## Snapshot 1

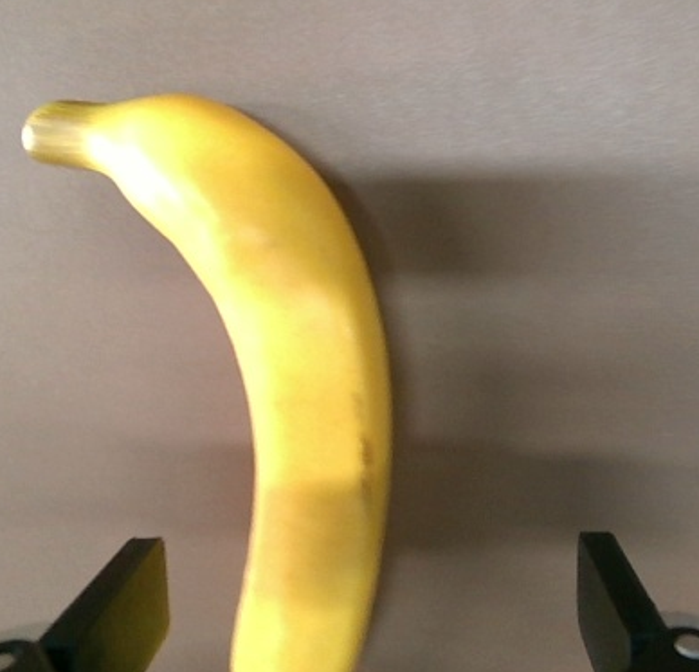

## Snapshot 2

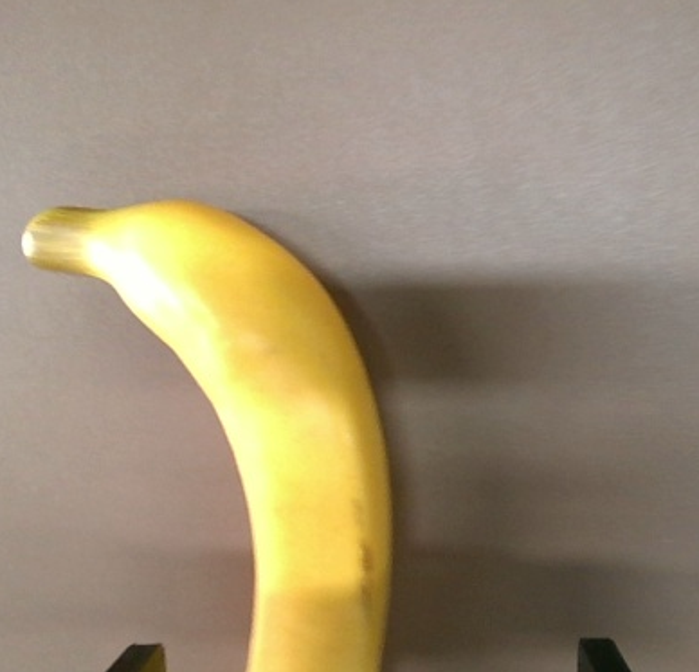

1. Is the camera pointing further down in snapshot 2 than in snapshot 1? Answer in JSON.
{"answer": "no"}
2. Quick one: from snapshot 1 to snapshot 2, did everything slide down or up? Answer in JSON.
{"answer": "down"}
